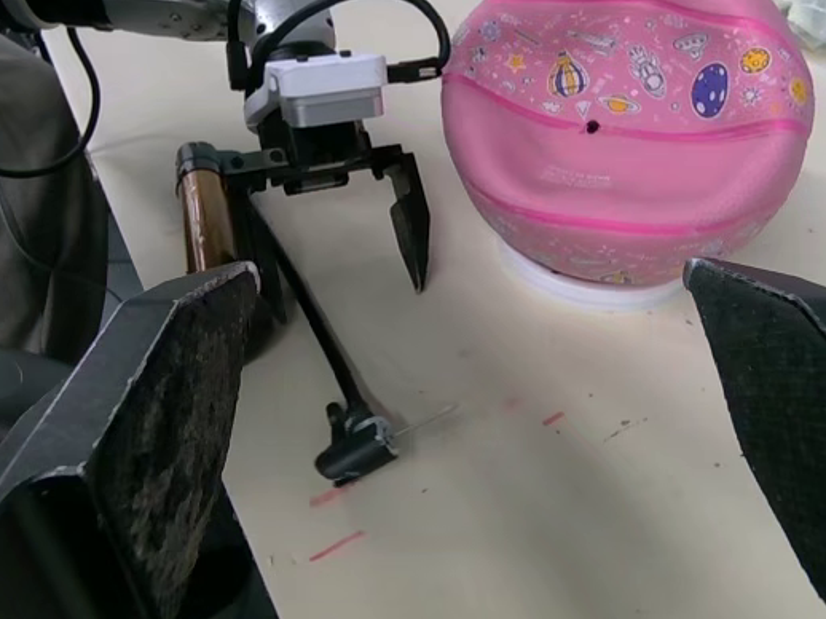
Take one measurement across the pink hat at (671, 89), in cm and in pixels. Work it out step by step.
True size ~ 14.8 cm
Opposite edges: (466, 188), (789, 33)
Apparent size = sqrt((789 - 466)**2 + (188 - 33)**2) = 358 px
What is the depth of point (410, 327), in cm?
30.1
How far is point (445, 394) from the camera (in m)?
0.271
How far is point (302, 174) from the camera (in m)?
0.309
